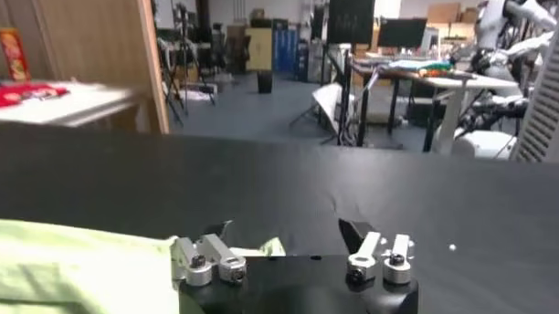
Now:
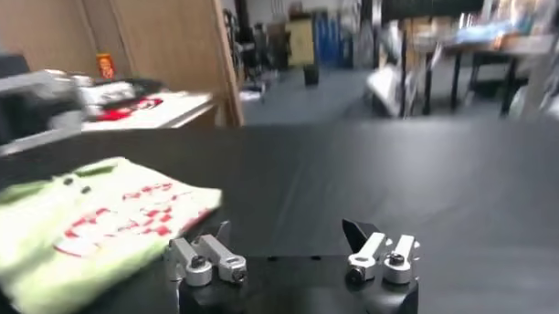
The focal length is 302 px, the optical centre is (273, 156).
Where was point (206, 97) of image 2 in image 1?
[121, 94]
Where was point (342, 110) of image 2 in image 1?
[289, 121]
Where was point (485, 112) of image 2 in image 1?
[416, 134]
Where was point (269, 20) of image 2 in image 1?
[230, 22]
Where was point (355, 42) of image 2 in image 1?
[310, 55]
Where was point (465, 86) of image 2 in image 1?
[403, 108]
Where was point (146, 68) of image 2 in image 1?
[66, 53]
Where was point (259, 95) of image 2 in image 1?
[210, 97]
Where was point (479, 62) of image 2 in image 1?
[417, 89]
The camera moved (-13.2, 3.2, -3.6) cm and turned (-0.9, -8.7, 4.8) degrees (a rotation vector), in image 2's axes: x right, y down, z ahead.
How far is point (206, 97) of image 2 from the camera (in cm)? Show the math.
Match in image 1: (121, 94)
Lens distortion: small
Without the rotation = (121, 94) rotated by (0.9, 8.7, -4.8) degrees = (170, 103)
Shift in x = 170 - 206 = -36 px
Pixels from centre = 170 - 273 = -103 px
Depth = (focal length * move right - pixels from centre * move ahead) / shift = (302 * (-13.2) - (-103) * (-3.6)) / (-36) = (-3986.4 - 370.8) / (-36) = -4357.2 / (-36) = 121.0 cm
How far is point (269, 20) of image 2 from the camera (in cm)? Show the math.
Match in image 1: (230, 22)
Lens distortion: small
Without the rotation = (230, 22) rotated by (0.9, 8.7, -4.8) degrees = (265, 20)
Shift in x = 265 - 269 = -4 px, too small to triangulate
Depth by eye: about 723.5 cm
